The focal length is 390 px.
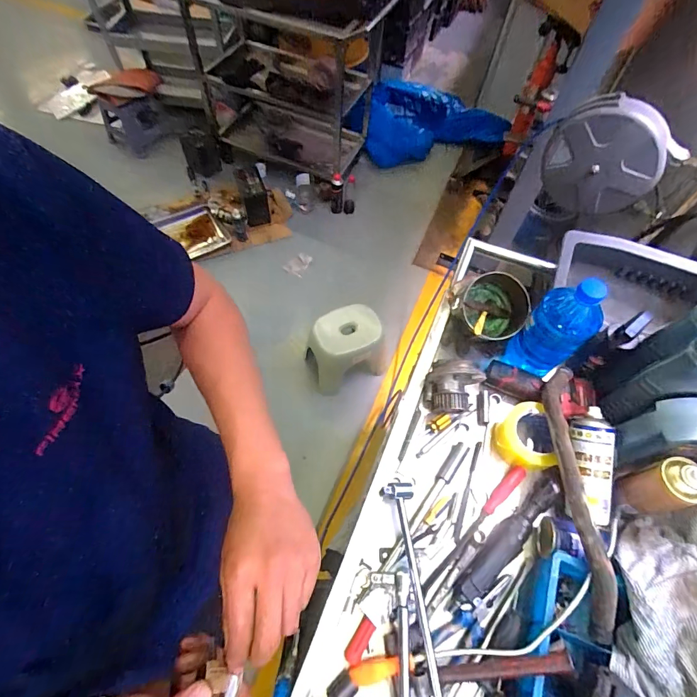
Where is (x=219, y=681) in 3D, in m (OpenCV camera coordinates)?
(-0.100, 0.259, 0.303)

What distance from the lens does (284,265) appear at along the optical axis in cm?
200.3

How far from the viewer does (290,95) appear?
2063mm

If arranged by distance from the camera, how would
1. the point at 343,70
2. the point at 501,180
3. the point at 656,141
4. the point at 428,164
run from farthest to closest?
1. the point at 428,164
2. the point at 343,70
3. the point at 501,180
4. the point at 656,141

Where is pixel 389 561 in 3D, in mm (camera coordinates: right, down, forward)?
(63, 326, 597)

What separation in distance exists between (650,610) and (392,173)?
2.17m

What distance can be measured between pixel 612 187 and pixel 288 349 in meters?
1.25

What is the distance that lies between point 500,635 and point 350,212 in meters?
1.95

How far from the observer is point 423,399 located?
0.74 metres

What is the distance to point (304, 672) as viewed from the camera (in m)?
0.51

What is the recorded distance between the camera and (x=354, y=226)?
213.2 centimetres

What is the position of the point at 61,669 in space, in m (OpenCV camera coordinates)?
(-0.265, 0.296, 0.359)

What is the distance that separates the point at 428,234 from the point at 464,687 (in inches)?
75.17

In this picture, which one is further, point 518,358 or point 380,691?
point 518,358

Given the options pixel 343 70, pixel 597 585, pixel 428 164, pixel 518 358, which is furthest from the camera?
pixel 428 164

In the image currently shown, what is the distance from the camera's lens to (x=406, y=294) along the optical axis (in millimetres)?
2050

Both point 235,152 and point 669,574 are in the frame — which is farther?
point 235,152

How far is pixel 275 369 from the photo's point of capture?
167.5 cm

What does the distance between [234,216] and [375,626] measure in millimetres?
1915

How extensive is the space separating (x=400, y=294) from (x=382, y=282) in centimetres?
12.3

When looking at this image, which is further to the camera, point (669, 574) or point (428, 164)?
point (428, 164)

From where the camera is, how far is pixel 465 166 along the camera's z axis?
2189 mm

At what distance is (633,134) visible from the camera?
38.02 inches
